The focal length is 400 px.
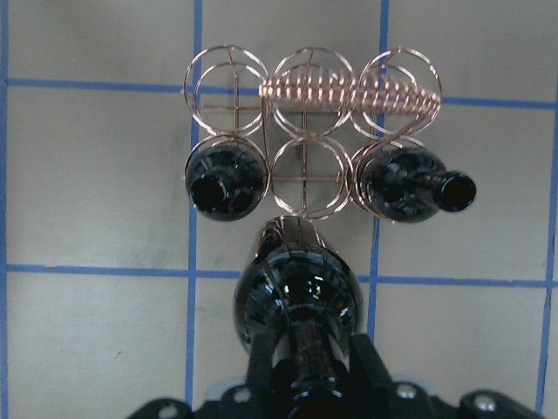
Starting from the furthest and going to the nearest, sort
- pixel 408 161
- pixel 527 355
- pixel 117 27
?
pixel 527 355, pixel 117 27, pixel 408 161

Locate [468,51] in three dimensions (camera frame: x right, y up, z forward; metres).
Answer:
(0.237, 0.199, 0.516)

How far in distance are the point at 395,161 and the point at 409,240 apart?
20.0 centimetres

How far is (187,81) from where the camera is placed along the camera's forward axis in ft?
1.669

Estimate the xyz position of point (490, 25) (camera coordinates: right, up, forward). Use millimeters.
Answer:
(265, 232, 515)

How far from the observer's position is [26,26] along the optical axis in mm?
500

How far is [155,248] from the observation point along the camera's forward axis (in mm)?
521

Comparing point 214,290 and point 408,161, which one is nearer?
point 408,161

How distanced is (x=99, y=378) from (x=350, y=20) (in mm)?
566

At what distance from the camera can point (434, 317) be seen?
0.537 metres

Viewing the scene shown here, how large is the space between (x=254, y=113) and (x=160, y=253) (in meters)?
0.216

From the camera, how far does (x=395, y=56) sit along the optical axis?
51.4 centimetres

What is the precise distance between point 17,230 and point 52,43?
0.242 meters

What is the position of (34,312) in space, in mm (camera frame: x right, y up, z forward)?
(-325, -137, 522)

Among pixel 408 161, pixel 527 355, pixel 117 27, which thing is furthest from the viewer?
pixel 527 355

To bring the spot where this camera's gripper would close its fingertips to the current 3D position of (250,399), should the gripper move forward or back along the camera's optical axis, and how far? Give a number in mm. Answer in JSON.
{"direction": "back", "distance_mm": 50}

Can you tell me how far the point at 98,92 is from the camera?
50.7 cm

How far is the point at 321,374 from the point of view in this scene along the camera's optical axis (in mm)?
132

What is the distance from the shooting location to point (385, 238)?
52.8 centimetres

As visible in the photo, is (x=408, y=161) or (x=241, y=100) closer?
(x=408, y=161)

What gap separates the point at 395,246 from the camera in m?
0.529

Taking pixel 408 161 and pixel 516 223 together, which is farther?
pixel 516 223

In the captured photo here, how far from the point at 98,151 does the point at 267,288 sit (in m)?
0.396

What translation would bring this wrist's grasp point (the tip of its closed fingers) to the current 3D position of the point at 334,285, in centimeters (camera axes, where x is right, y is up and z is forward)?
(1.5, 2.0, 4.5)

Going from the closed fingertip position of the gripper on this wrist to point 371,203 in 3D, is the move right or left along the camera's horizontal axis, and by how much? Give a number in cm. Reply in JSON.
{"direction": "right", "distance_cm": 7.4}

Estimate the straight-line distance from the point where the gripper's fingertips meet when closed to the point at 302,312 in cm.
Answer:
2.7

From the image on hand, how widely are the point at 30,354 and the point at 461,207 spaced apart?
553mm
